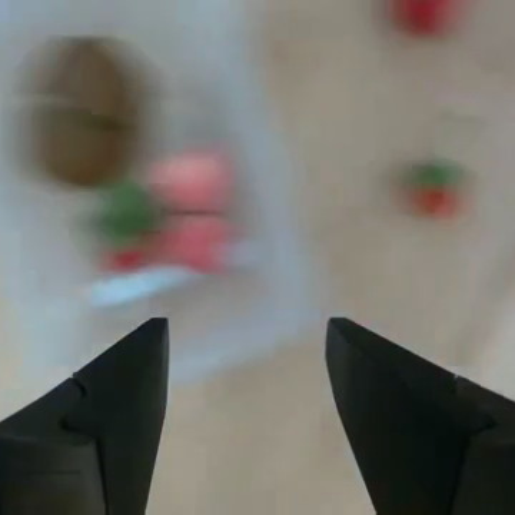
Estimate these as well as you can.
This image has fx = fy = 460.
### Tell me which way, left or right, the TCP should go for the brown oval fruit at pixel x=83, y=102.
Left!

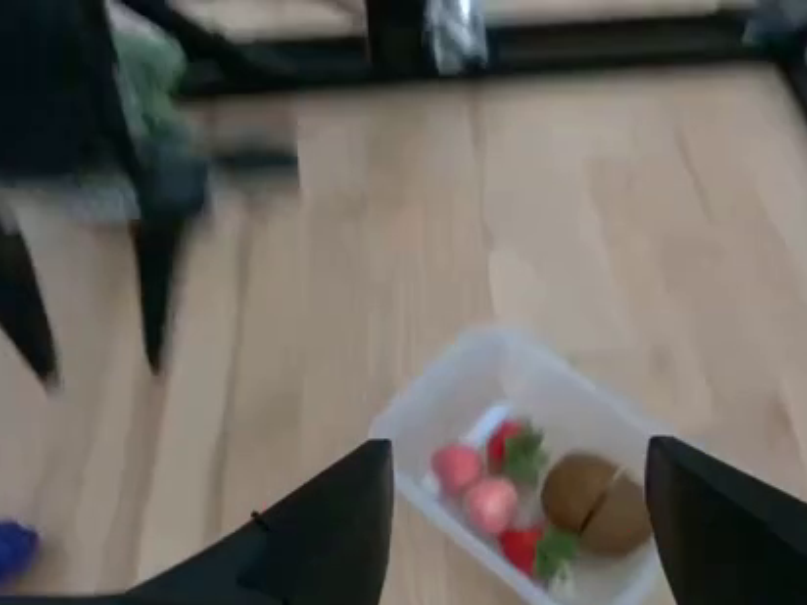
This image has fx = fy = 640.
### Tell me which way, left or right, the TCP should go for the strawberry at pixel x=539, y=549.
Right!

